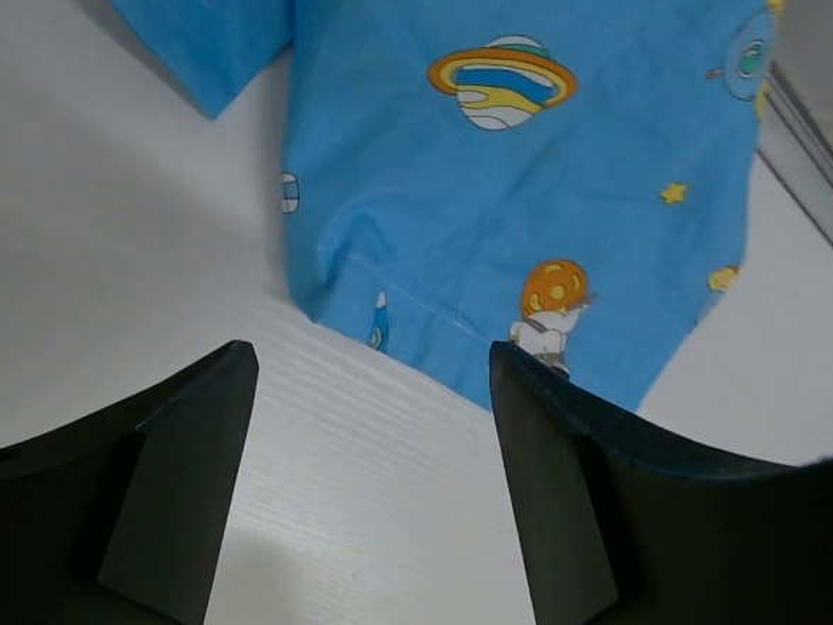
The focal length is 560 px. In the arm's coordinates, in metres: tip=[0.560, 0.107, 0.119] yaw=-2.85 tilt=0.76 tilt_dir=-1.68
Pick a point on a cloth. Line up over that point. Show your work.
Cloth: pixel (521, 140)
Going straight down, the gripper lands at: (314, 299)
Gap right in the picture ~ 0.086 m
Gap up in the picture ~ 0.059 m
Picture right, in the arm's axes = (cos(yaw), sin(yaw)) = (cos(-2.85), sin(-2.85)) = (-0.958, -0.287)
Picture up, in the arm's axes = (-sin(yaw), cos(yaw)) = (0.287, -0.958)
Move = gap right * picture right + gap up * picture up = 0.086 * (-0.958, -0.287) + 0.059 * (0.287, -0.958) = (-0.065, -0.081) m
Target = tip + move = (0.560, 0.107) + (-0.065, -0.081) = (0.495, 0.026) m
Distance to move = sqrt((-0.065)**2 + (-0.081)**2) = 0.104 m
Lined up before the move (within 0.02 m)? 0.104 >= 0.02, so no
